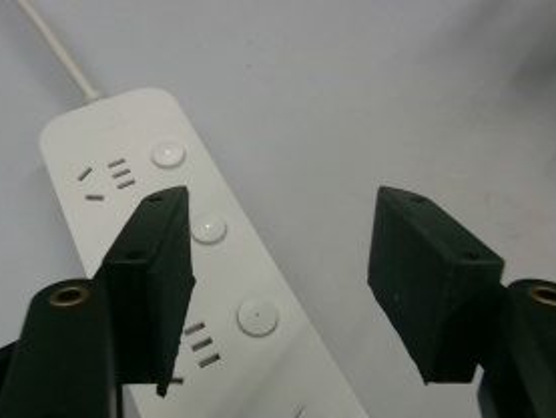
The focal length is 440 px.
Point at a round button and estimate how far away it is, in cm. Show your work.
Pixel: (257, 310)
Edge pixels: (239, 310), (275, 322)
Size in pixels = sqrt((275 - 239)^2 + (322 - 310)^2) = 38 px
Physical size: about 1.4 cm
Depth = focal length * physical size / size in pixels = 440 * 1.4 / 38 = 16.2 cm
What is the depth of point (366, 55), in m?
0.279
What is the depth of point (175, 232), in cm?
9.5
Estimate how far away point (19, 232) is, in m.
0.211
